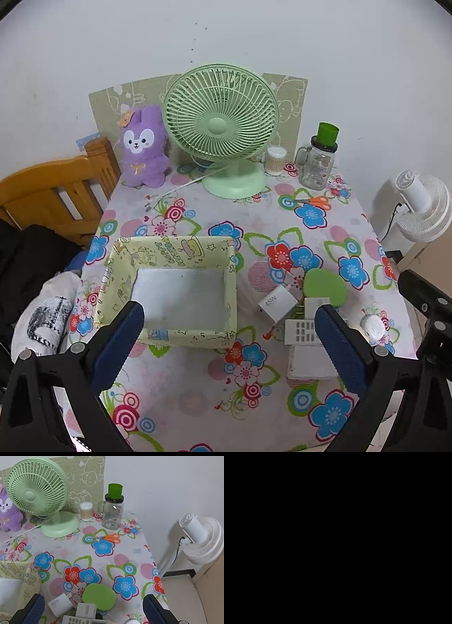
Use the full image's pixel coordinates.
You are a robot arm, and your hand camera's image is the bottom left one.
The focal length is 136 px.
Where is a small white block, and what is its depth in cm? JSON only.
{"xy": [87, 609], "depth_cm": 31.9}
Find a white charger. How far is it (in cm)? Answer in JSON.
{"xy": [59, 604], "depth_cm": 33.1}
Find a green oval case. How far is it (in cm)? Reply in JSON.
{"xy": [99, 597], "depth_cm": 36.6}
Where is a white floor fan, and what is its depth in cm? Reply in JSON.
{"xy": [200, 538], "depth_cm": 52.6}
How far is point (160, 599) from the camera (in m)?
0.361
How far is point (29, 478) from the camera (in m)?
0.293
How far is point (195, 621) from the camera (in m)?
0.929
